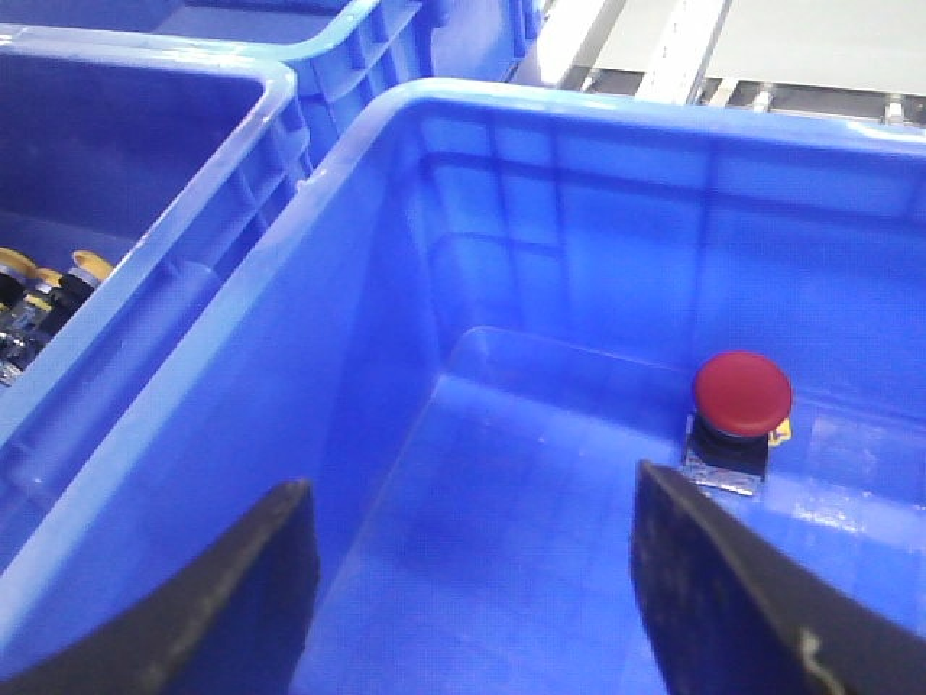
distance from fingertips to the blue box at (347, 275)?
18.2 centimeters
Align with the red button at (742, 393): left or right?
right
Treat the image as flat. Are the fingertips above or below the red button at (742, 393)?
below
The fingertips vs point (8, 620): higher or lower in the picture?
higher
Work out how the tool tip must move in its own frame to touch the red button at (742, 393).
right: 10.8 centimeters, down: 4.9 centimeters, forward: 15.2 centimeters
